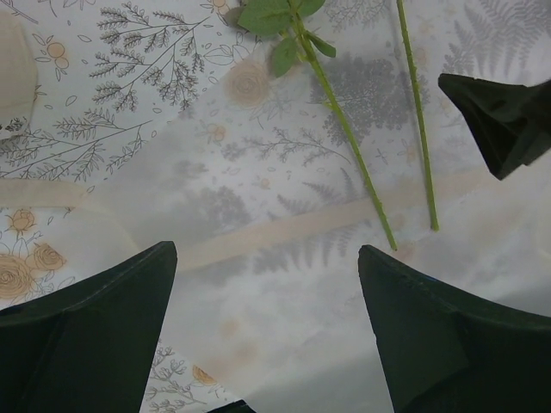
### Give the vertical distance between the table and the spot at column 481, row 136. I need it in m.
About 0.136 m

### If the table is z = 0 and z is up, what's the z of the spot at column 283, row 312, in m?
About 0.000 m

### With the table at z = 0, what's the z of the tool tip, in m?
About 0.186 m

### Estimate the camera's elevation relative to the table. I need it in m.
About 0.322 m

